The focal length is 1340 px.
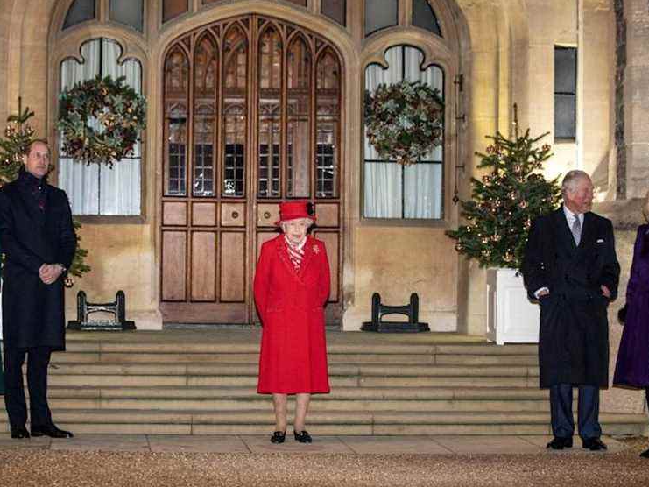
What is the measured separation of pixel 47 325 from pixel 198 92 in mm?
5205

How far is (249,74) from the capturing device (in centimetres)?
1339

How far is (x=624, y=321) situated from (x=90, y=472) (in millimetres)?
3701

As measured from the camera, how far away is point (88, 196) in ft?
43.4

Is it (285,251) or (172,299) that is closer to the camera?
(285,251)

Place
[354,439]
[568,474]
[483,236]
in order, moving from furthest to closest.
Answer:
[483,236], [354,439], [568,474]

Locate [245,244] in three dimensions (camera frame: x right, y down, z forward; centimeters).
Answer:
(-79, 1, 1342)

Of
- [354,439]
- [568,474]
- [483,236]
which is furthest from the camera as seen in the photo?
[483,236]

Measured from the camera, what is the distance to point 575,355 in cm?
870

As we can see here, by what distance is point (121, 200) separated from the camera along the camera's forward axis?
43.6 ft

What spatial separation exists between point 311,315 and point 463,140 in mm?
5000

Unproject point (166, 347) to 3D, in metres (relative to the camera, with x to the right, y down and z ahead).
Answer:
(-1.25, 0.82, 10.62)

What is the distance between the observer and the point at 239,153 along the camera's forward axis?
13.5 m

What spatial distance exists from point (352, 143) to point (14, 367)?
5563 millimetres

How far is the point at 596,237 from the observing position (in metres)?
8.82

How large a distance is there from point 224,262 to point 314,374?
4.85 meters

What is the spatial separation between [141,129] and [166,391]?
3965 millimetres

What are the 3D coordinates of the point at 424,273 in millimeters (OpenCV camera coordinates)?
(994, 301, 13387)

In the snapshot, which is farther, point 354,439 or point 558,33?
point 558,33

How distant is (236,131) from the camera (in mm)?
13470

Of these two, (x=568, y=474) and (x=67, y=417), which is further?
(x=67, y=417)

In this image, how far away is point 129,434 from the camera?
30.3ft

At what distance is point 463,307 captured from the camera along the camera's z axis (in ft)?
42.9
